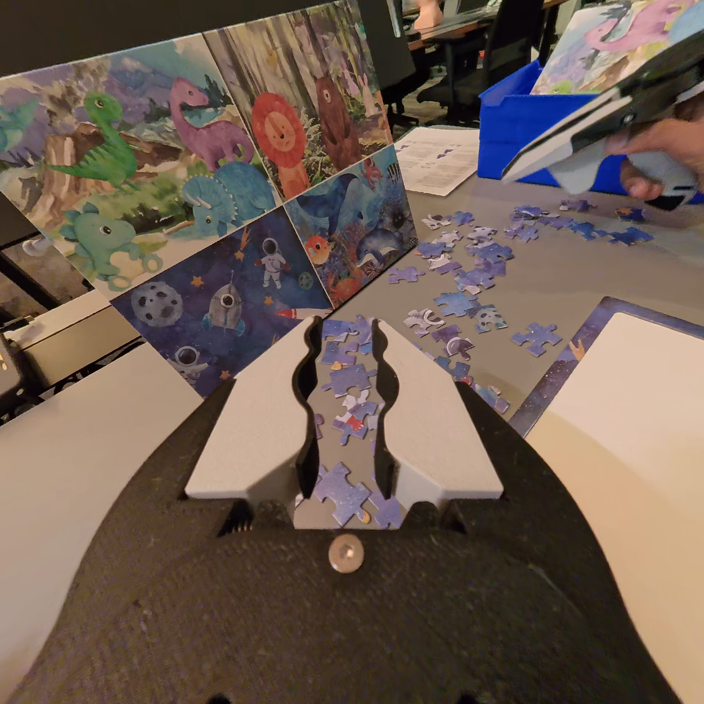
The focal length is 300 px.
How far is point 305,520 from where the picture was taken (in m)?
0.191

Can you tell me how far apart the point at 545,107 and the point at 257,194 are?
1.230ft

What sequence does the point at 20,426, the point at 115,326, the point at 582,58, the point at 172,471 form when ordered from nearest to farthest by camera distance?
the point at 172,471 < the point at 20,426 < the point at 115,326 < the point at 582,58

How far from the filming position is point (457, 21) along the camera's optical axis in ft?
6.598

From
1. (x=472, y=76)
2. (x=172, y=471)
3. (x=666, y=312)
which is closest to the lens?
(x=172, y=471)

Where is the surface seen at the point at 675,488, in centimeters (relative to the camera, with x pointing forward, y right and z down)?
(17.3, 19.0, 8.0)

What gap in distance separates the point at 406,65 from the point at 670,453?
44.3cm

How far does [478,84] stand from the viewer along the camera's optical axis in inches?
68.17

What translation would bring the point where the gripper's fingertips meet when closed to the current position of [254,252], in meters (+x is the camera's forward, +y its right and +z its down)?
(0.095, -0.082, -0.069)

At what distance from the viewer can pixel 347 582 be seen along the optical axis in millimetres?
47

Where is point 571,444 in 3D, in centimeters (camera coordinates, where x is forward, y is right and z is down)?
(19.7, 14.6, 6.2)

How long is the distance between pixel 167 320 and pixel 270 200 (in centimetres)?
12.7

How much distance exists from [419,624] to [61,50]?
312mm

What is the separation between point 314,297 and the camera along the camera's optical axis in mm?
295

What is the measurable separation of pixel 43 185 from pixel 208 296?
0.102 m

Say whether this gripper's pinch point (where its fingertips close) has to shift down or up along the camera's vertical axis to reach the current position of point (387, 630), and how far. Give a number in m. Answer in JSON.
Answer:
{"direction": "down", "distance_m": 0.054}

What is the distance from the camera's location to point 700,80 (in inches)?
8.22

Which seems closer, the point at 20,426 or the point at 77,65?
the point at 77,65

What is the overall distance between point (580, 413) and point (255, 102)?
33.1 centimetres

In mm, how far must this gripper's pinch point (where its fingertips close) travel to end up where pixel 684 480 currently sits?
218

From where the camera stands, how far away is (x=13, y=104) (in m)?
0.153

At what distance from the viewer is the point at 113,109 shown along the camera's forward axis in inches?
6.97

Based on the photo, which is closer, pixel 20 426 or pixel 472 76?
pixel 20 426

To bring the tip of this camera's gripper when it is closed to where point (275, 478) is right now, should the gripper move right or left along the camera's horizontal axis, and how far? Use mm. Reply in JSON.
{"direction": "left", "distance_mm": 17}

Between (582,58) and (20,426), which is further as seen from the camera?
(582,58)

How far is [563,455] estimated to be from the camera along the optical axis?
0.193m

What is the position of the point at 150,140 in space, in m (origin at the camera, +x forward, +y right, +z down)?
(0.191, -0.130, -0.136)
